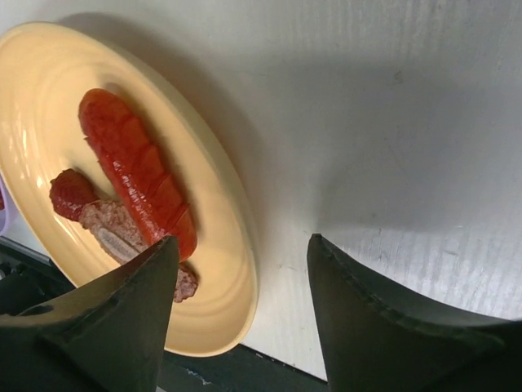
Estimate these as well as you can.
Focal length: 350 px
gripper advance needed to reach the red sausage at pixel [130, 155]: 36 millimetres
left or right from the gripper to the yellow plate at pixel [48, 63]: left
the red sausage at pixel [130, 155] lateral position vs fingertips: 52 millimetres to the left
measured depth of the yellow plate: 182 millimetres
